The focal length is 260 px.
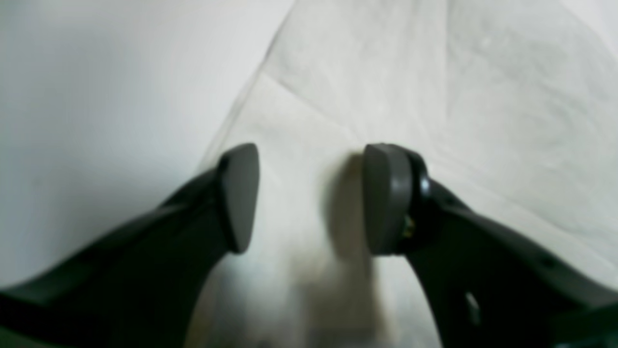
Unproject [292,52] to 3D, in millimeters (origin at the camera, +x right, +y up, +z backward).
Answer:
(-11, 64, -135)

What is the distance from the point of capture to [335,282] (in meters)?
0.13

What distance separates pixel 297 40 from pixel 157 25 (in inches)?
2.66

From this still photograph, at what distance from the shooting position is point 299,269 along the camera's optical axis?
0.13 meters

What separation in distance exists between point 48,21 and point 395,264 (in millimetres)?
208

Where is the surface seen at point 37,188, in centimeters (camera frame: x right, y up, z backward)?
(-13.2, -0.5, -12.3)

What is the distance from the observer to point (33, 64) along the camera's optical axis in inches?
4.76

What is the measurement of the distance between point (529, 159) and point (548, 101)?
0.04m

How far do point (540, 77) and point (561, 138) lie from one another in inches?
1.42

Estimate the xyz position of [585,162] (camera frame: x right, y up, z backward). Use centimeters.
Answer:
(15.3, 0.8, -14.5)

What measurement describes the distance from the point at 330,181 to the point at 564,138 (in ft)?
0.44

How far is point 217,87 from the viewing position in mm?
128

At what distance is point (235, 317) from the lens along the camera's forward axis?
0.428 ft

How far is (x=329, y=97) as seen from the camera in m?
0.14

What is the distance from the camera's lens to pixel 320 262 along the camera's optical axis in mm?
134

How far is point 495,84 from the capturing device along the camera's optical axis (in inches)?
5.62

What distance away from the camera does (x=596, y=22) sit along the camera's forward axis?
5.79 inches

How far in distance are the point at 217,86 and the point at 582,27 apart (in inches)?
8.12
